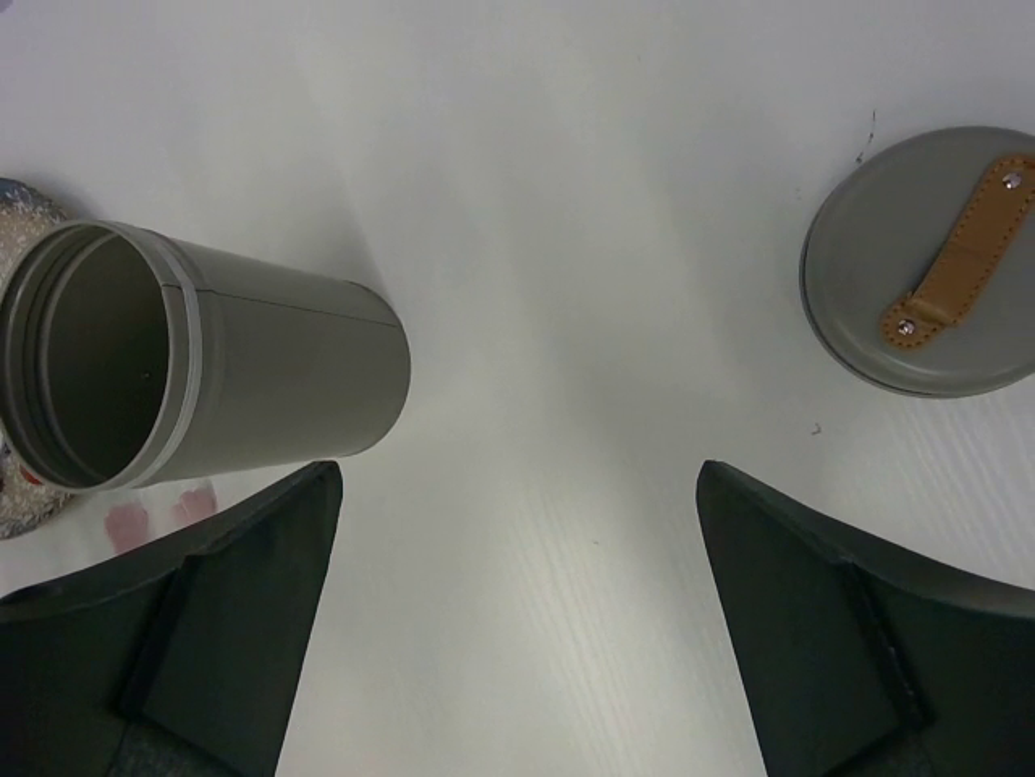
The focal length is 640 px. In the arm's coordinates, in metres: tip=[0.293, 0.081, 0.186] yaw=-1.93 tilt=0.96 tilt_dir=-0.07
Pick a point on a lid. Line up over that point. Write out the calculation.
Lid: at (878, 233)
Where the gripper would land: (659, 443)
Offset right in the image ~ 0.096 m
Offset up in the image ~ 0.087 m
Image right, in the arm's axes = (cos(yaw), sin(yaw)) = (cos(-1.93), sin(-1.93)) = (-0.352, -0.936)
Image up, in the arm's axes = (-sin(yaw), cos(yaw)) = (0.936, -0.352)
Move = offset right * image right + offset up * image up = 0.096 * (-0.352, -0.936) + 0.087 * (0.936, -0.352) = (0.048, -0.120) m
New position = tip + move = (0.293, 0.081) + (0.048, -0.120) = (0.341, -0.039) m
Distance to move = sqrt(0.048**2 + (-0.120)**2) = 0.129 m
Lined up before the move (within 0.02 m)? 0.129 >= 0.02, so no
